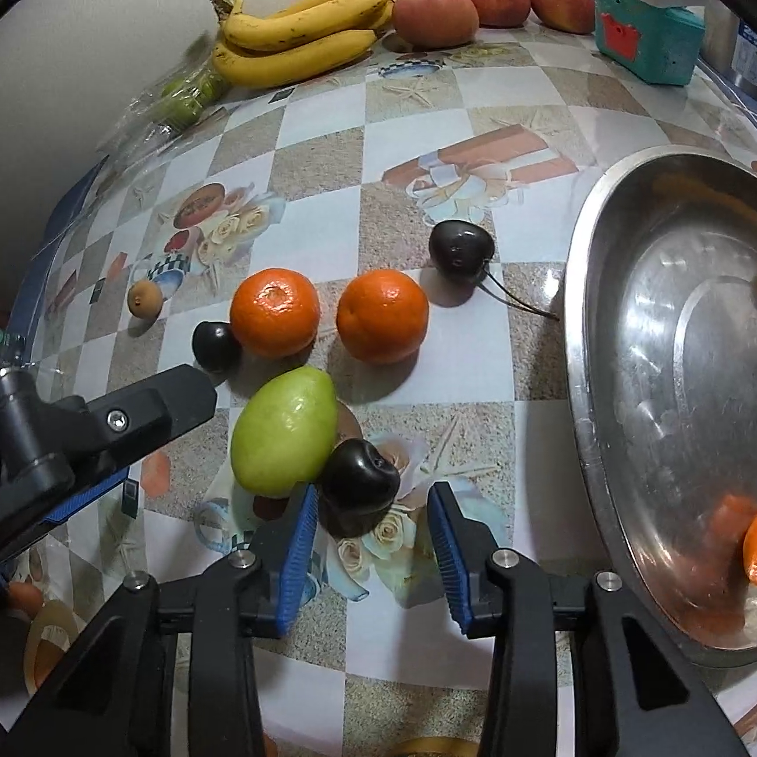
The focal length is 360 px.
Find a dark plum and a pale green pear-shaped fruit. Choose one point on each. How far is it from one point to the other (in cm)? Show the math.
Dark plum: pixel (362, 472), depth ≈ 12.1 cm
Pale green pear-shaped fruit: pixel (283, 431), depth ≈ 12.2 cm
Difference in the image plane ≈ 3.1 cm
Depth difference = 12.2 - 12.1 = 0.1 cm
Straight-line distance = sqrt(difference in the image plane^2 + depth difference^2) = sqrt(3.1^2 + 0.1^2) = 3.1 cm
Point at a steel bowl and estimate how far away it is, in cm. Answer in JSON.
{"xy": [580, 349], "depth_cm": 9.4}
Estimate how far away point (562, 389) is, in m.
0.12
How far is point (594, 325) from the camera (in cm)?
10.2
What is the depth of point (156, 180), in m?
0.25
